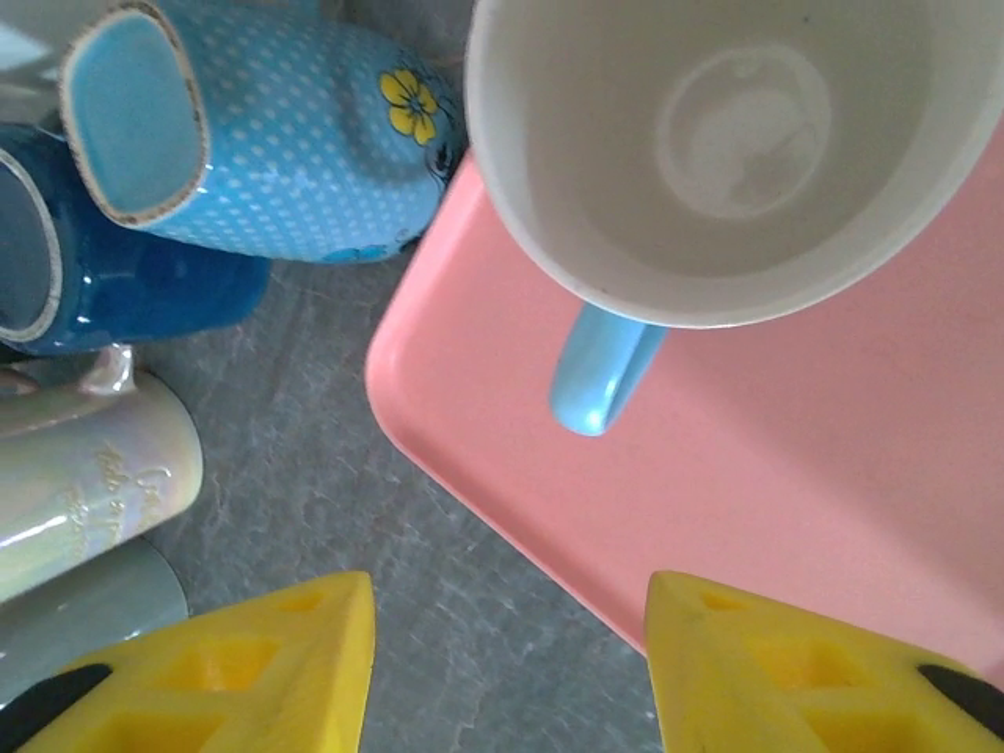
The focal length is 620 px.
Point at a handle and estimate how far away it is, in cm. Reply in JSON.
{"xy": [607, 353], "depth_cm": 12.3}
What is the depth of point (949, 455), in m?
0.185
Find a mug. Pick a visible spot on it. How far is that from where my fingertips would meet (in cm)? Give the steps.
Where the fingertips would meet: pixel (510, 602), depth ≈ 9.3 cm
Mug: pixel (712, 163), depth ≈ 19.3 cm
Forward = object depth - fingertip depth = 19.3 - 9.3 = 10.0 cm
Right of the fingertips ≈ 6.4 cm
Down from the fingertips ≈ -10.1 cm
Distance = √(forward² + right² + down²) = √(10.0² + 6.4² + (-10.1)²) = 15.6 cm
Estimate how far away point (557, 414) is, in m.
0.134
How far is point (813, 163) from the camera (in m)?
0.182
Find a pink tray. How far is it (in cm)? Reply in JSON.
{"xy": [807, 458], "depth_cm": 20.2}
